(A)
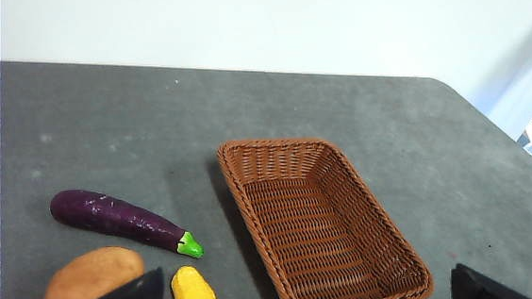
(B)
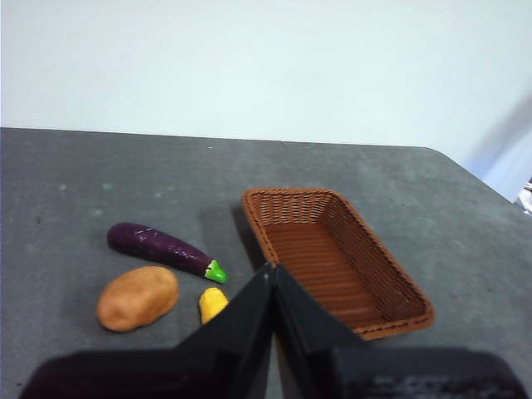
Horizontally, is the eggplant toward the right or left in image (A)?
left
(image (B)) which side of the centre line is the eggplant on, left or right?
left
